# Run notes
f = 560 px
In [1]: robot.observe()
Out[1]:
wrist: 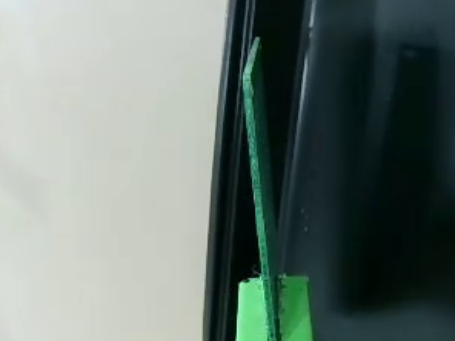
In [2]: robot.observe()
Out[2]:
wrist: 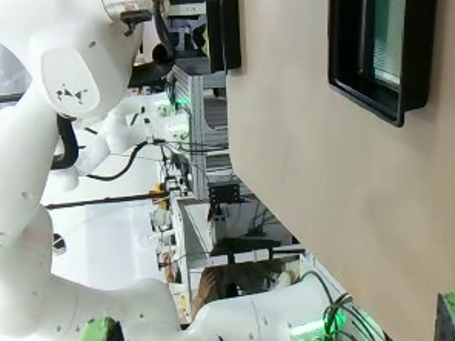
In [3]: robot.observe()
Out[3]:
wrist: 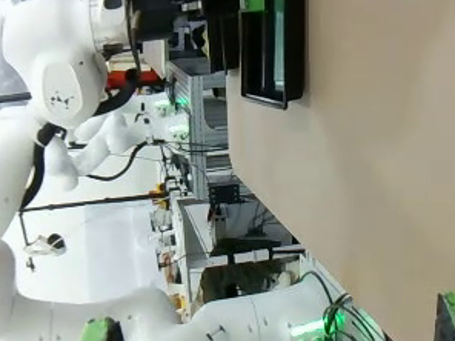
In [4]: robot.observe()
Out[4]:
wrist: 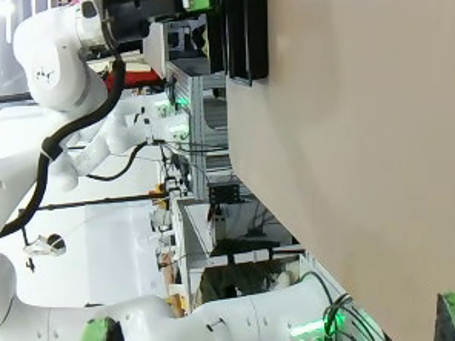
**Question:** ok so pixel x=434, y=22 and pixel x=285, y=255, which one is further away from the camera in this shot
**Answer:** pixel x=285, y=255

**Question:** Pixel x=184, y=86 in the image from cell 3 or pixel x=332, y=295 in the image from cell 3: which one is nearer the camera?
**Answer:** pixel x=332, y=295 in the image from cell 3

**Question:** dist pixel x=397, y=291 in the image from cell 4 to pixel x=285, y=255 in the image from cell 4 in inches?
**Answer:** about 100.0 in

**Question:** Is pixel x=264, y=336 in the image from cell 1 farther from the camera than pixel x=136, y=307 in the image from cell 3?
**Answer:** no

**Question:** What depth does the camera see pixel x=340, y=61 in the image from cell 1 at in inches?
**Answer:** about 7.4 in

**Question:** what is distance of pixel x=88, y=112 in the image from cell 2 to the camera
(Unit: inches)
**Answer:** about 19.9 in

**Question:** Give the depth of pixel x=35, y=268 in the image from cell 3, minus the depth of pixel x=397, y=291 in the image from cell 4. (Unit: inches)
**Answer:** 93.3 in

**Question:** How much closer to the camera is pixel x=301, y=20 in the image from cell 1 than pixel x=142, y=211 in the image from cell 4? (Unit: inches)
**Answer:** 106.6 in

